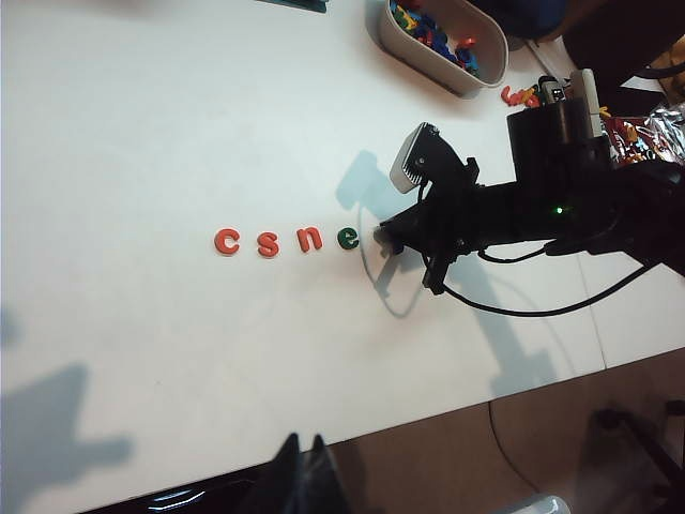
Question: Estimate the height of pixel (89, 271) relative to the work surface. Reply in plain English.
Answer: Its height is 0.0 in.

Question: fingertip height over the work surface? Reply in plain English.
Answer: I'd estimate 13.7 in.

